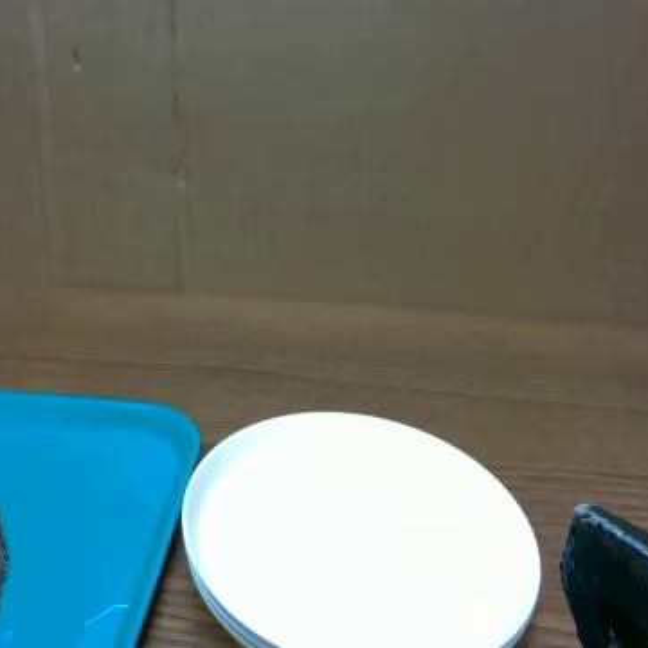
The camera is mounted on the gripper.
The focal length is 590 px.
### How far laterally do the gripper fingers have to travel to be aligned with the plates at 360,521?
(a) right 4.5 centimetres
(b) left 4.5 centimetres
a

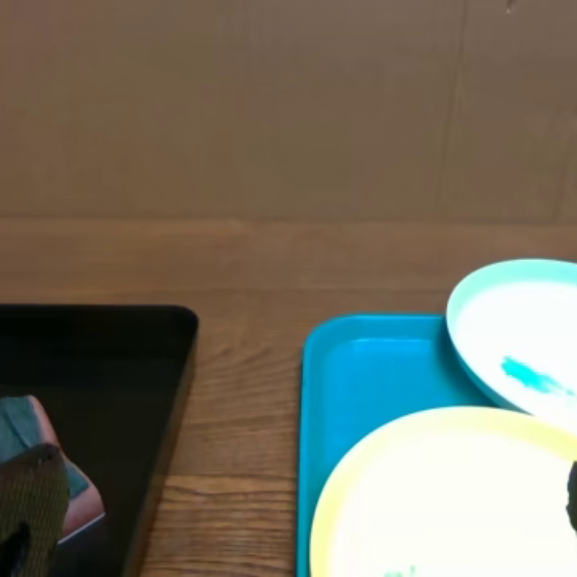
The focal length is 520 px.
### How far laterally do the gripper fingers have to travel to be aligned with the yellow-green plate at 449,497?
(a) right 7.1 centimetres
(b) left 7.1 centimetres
a

